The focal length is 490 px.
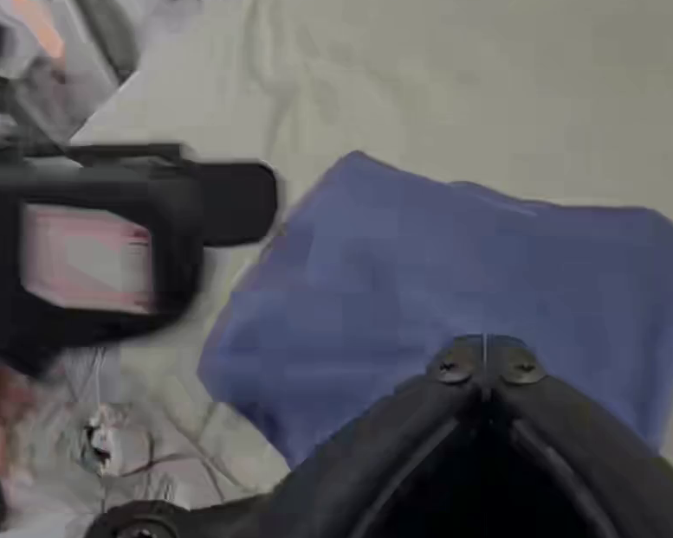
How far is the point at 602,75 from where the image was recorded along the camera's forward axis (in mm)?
278

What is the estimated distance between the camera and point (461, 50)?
16.26 inches

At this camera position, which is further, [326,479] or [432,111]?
[432,111]

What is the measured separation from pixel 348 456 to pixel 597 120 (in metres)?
0.265

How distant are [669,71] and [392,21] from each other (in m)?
0.380

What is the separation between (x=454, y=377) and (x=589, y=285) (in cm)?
15.0

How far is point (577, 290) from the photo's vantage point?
0.216m

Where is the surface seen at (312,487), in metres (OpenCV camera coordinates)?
(-0.006, 0.037, 0.082)

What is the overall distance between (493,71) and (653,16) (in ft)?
0.459

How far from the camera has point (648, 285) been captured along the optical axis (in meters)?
0.194

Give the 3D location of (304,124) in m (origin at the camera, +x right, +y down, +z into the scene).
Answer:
(-0.037, -0.148, 0.504)

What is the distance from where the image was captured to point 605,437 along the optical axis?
75 mm

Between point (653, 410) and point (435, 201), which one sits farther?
point (435, 201)

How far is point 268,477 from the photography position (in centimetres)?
28.6

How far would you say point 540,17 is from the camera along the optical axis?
1.212ft

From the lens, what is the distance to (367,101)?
1.508ft

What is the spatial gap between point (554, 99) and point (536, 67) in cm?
5.3

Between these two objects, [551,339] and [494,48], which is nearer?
[551,339]

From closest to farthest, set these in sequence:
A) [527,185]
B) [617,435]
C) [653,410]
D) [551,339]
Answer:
[617,435] < [653,410] < [551,339] < [527,185]

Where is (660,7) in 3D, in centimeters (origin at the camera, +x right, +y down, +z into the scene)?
(24.1, -19.1, 27.4)

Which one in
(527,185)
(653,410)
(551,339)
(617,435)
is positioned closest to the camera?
(617,435)

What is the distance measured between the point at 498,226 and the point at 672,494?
0.693 ft

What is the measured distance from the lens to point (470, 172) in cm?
31.0
